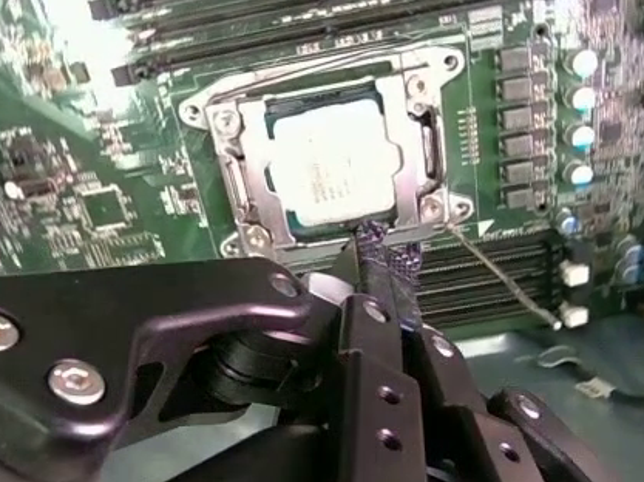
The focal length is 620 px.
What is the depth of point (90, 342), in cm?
7.8
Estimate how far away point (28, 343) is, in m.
0.072
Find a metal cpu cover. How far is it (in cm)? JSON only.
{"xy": [331, 153], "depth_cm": 22.3}
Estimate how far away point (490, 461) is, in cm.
8.8
